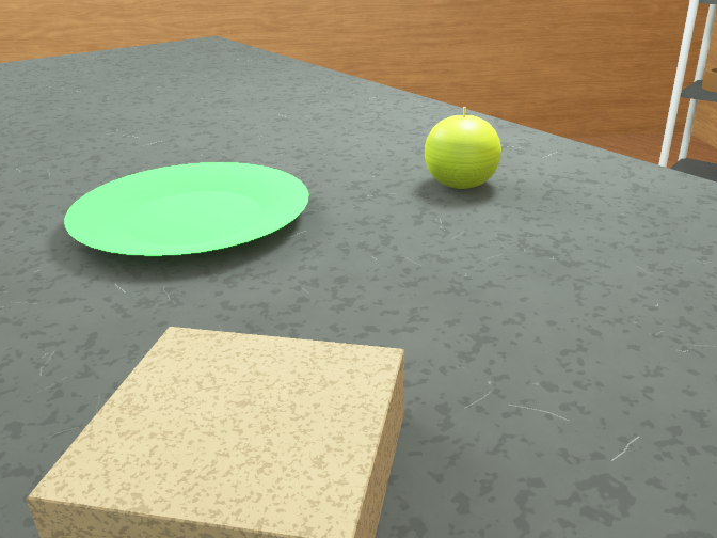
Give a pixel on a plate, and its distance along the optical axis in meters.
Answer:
[186, 208], 0.686 meters

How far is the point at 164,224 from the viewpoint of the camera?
2.141 ft

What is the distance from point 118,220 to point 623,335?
18.41 inches

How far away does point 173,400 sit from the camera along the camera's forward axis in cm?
34.9

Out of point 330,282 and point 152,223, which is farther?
point 152,223

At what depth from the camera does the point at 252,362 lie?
37.6cm

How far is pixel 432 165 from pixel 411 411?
35.4 cm

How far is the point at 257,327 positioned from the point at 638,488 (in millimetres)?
274

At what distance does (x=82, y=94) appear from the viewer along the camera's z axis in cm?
113.6

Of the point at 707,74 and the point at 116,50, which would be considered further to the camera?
the point at 707,74

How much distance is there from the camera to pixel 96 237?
1.992 feet

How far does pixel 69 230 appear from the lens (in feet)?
2.008

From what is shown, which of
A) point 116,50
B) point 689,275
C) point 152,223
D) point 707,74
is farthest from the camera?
point 707,74

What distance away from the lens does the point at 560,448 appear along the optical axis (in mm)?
377

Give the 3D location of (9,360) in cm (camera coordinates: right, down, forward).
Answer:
(-23.8, 6.2, 47.0)

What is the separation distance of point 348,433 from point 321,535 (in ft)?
0.194

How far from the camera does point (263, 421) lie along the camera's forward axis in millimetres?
333

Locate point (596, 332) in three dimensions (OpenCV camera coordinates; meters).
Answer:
(0.170, 0.045, 0.477)
